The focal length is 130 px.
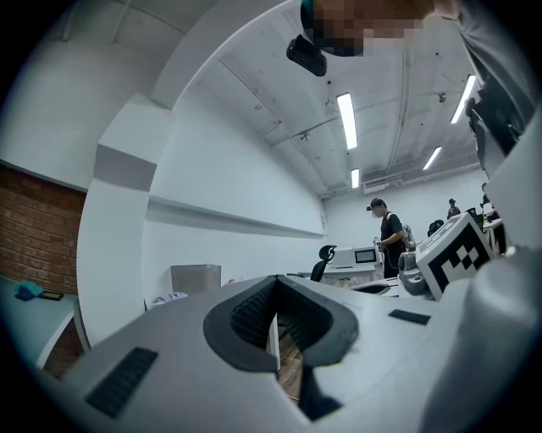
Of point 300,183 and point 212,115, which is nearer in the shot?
point 212,115

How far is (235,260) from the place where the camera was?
1.355 metres

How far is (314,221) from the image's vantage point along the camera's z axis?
3548 mm

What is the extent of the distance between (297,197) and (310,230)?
0.908 meters

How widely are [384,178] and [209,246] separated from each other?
506.3cm

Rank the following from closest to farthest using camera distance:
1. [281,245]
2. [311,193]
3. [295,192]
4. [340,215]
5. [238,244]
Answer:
[238,244] < [281,245] < [295,192] < [311,193] < [340,215]

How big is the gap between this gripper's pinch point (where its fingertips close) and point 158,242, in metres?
1.115

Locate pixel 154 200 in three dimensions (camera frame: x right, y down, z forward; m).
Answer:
(-0.878, -0.120, 0.740)

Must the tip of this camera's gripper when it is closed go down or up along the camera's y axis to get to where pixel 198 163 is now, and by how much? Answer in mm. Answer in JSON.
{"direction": "up", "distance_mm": 530}

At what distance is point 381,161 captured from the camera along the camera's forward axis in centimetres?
290.2

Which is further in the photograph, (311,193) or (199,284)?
(311,193)

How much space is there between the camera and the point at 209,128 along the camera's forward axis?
115.9 centimetres

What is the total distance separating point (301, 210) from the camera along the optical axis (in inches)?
111.96

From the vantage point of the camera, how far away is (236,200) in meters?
1.339

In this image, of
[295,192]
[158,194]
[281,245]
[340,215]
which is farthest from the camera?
[340,215]

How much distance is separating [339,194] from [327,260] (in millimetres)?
4280

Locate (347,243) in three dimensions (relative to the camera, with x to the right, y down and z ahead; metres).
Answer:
(2.786, 1.020, 4.399)

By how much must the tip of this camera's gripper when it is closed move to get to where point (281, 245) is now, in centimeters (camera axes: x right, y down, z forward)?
(12.8, 46.2, 208.5)

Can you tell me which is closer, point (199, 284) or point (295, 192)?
point (199, 284)

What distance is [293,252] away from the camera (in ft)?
8.279

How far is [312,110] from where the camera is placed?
5.421ft

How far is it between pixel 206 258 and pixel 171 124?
1.147 metres

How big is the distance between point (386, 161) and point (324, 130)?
97.31 inches

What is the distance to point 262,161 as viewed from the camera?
193.8cm

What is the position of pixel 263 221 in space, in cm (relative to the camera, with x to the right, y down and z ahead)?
(-13.0, 6.4, 165.7)

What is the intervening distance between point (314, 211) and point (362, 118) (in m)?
2.650

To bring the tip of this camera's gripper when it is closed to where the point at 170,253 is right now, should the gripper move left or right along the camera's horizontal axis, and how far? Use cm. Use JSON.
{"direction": "left", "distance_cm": 82.3}
